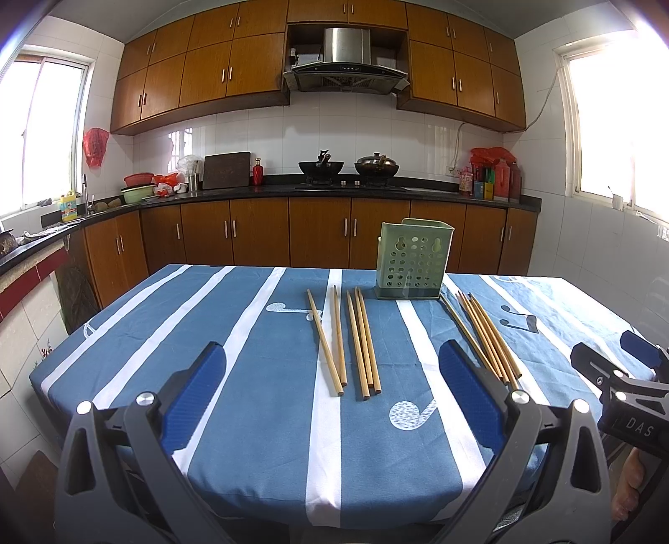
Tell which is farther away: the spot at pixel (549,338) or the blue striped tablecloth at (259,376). spot at pixel (549,338)
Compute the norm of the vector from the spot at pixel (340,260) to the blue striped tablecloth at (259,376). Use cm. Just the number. 140.0
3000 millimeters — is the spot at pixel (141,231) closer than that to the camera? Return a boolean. True
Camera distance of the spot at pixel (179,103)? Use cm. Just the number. 136.6
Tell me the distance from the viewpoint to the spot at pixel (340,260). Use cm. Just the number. 165.5
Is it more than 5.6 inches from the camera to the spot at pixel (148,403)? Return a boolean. False
